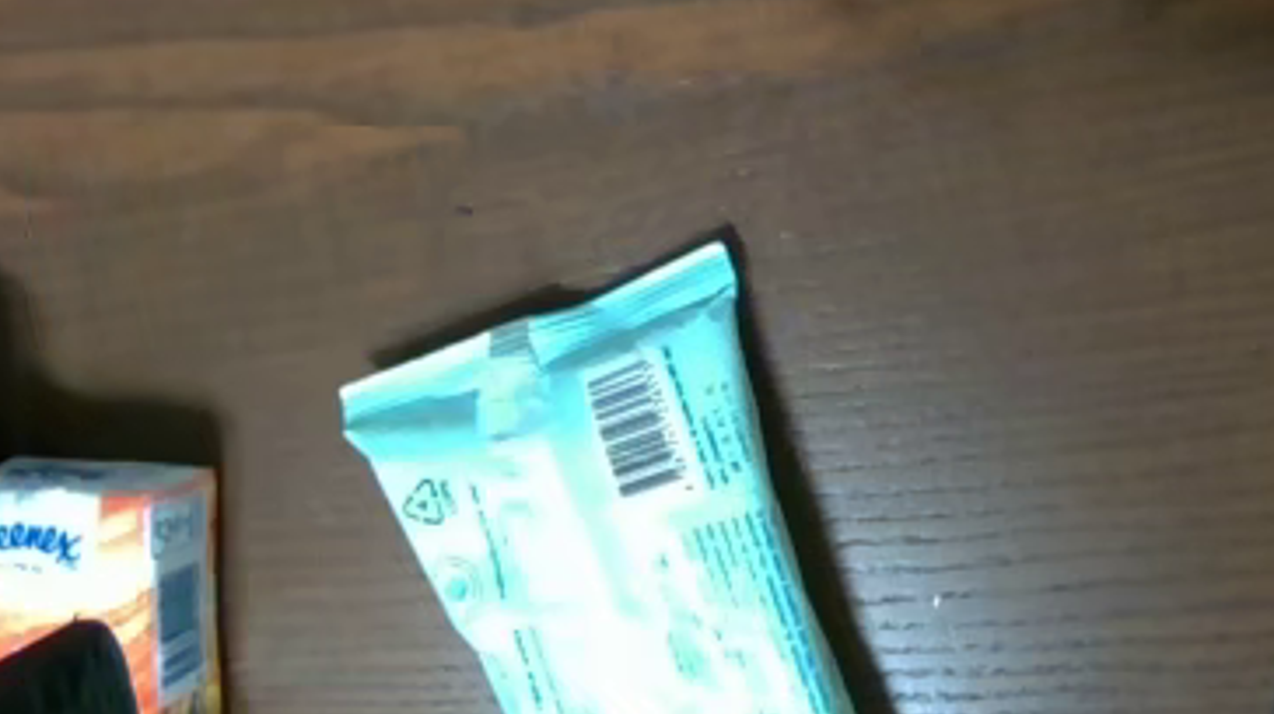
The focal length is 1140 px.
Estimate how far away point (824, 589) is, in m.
0.226
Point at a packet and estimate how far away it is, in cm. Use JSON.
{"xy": [561, 446], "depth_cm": 21.4}
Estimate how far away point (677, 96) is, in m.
0.222
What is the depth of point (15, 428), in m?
0.268
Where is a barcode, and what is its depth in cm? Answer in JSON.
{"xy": [621, 390], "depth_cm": 21.5}
